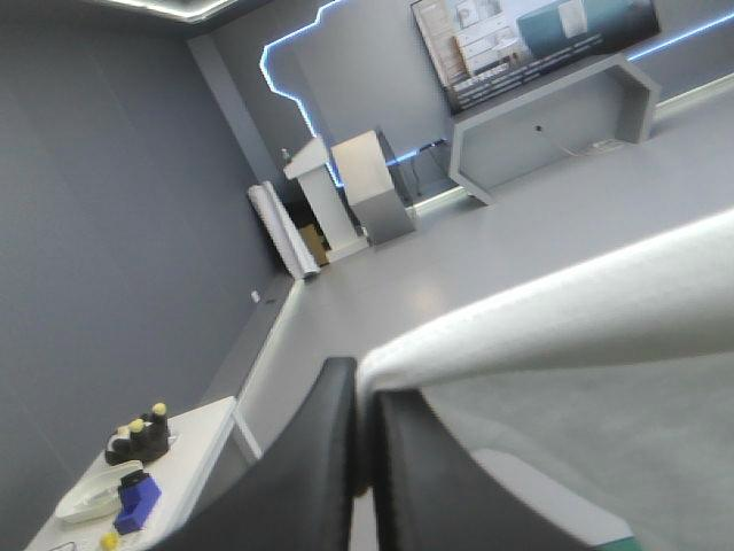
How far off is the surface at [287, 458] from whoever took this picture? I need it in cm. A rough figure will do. 8
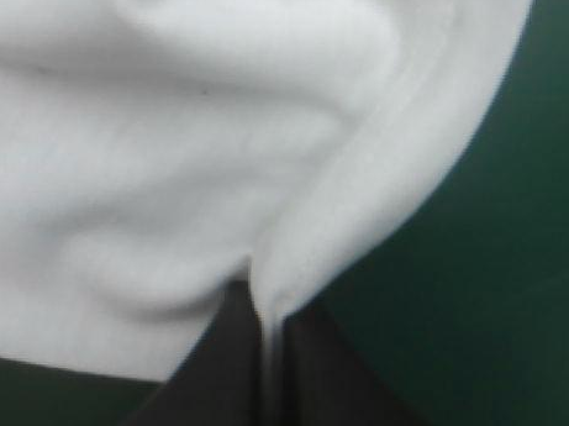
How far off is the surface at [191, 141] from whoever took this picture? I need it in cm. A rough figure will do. 10
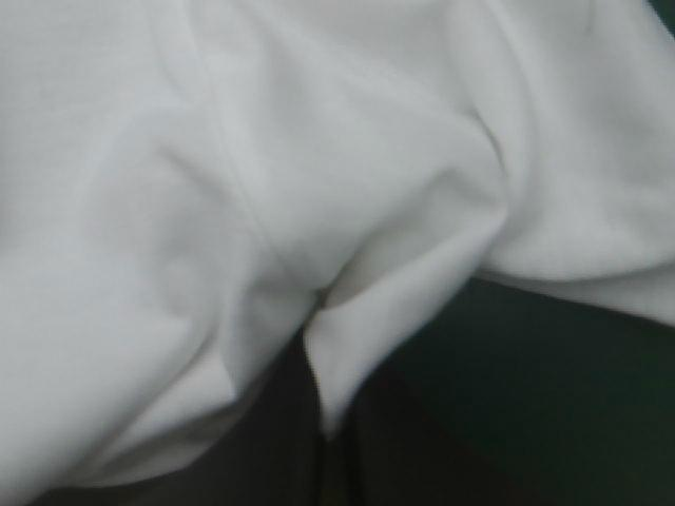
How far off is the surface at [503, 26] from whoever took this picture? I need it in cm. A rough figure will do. 12
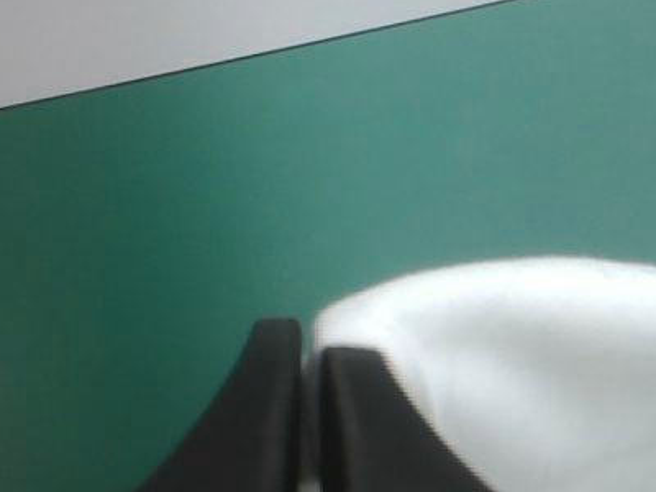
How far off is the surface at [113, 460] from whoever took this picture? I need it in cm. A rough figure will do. 27
